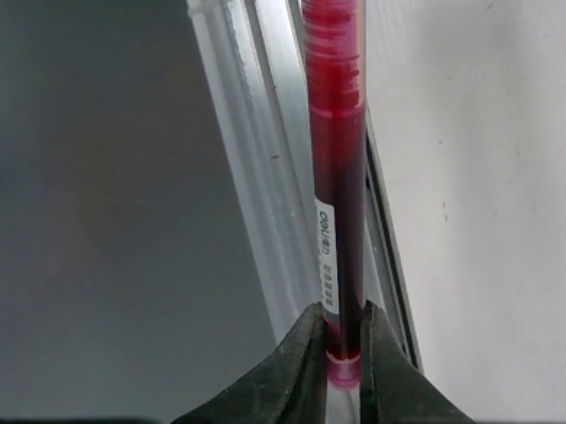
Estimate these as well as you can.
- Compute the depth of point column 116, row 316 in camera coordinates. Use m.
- 0.489 m
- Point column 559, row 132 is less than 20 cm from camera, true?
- No
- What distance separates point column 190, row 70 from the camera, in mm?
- 385 mm
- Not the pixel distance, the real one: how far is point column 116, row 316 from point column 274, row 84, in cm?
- 25.0 cm
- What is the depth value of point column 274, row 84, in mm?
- 353 mm
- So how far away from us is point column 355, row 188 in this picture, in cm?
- 10.5 cm
